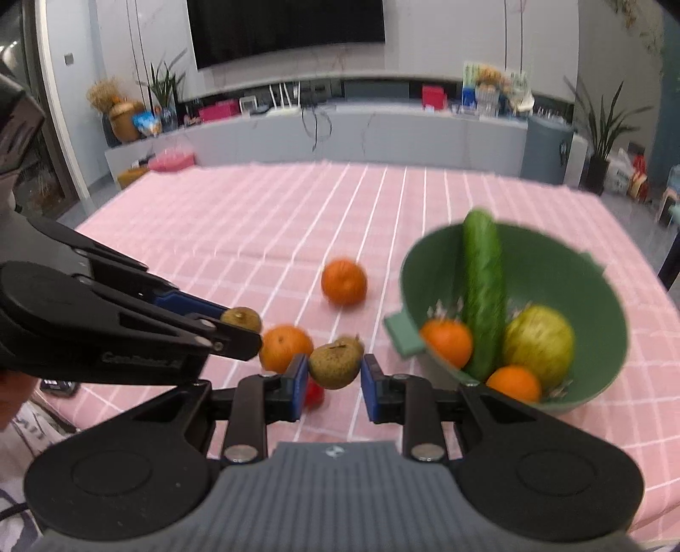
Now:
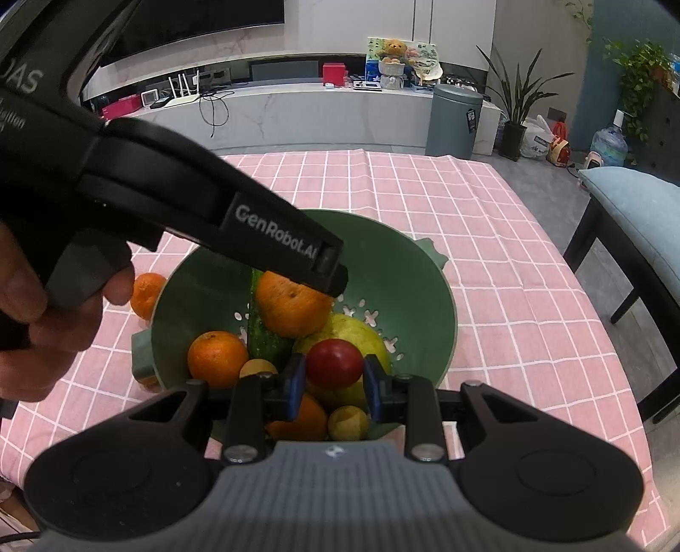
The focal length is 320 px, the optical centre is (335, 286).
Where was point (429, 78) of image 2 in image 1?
[522, 107]
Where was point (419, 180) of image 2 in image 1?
[546, 207]
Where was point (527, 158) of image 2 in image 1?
[609, 192]
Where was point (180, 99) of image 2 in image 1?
[281, 110]
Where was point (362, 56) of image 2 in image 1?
[458, 81]
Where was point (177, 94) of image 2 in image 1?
[278, 105]
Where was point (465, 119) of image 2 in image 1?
[557, 151]
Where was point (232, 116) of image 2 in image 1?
[335, 131]
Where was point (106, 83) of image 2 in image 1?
[201, 86]
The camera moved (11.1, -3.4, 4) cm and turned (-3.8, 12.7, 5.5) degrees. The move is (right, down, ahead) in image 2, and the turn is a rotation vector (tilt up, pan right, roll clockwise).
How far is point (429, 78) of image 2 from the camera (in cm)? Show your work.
Match in image 1: (522, 107)
Lens distortion: too large to triangulate
Depth: about 142.4 cm
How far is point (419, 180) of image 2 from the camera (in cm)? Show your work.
Match in image 1: (546, 207)
Lens distortion: too large to triangulate
Depth: about 47.2 cm
